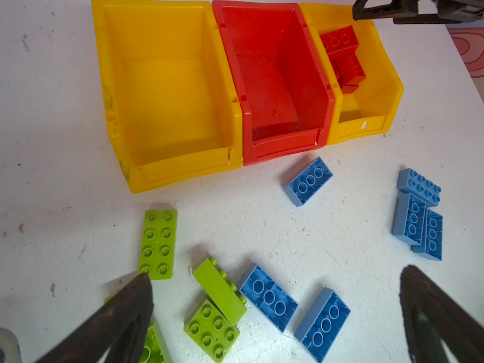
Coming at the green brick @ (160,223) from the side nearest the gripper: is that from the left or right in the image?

Right

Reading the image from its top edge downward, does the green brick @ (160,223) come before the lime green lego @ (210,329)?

Yes

